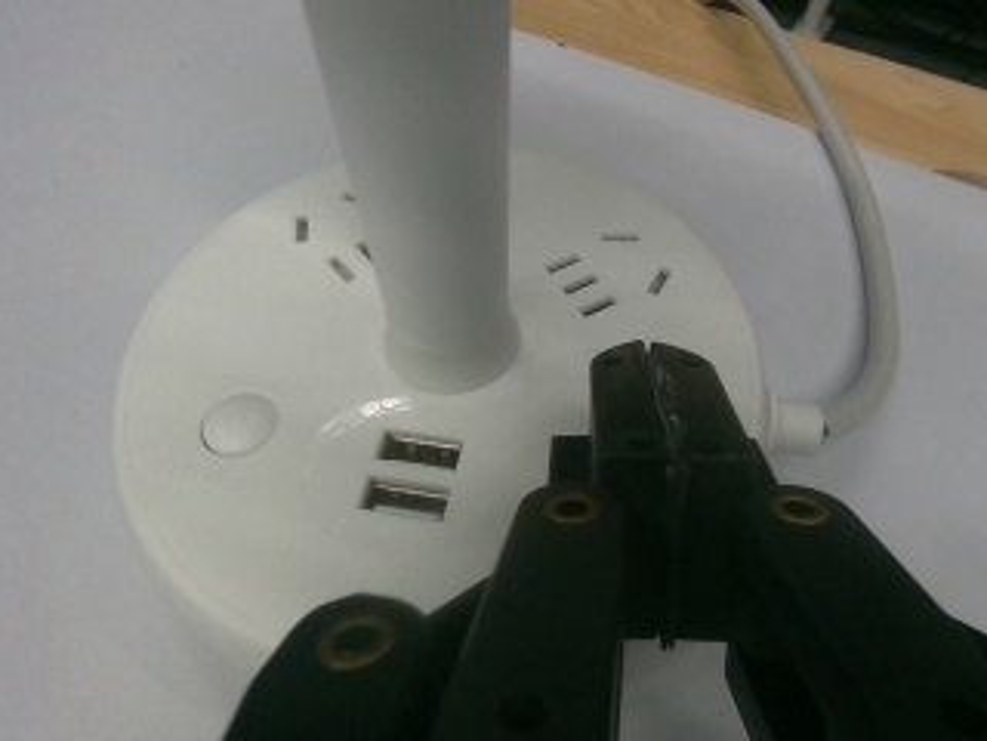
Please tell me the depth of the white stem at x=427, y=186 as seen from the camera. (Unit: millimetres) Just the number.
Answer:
84
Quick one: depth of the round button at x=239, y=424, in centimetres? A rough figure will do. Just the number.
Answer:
11
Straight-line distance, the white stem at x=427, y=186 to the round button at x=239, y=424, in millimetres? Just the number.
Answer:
56
